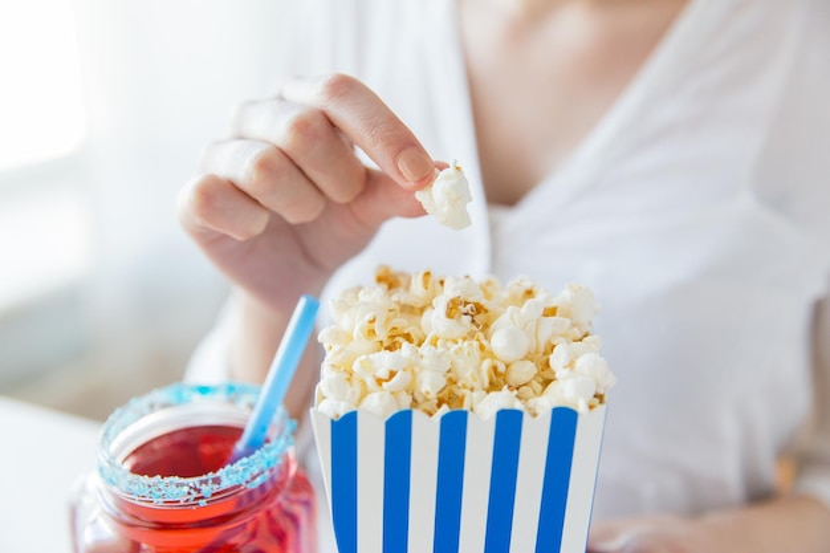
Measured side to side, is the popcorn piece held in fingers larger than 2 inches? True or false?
false

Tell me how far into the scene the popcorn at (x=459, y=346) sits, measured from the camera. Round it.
16 inches

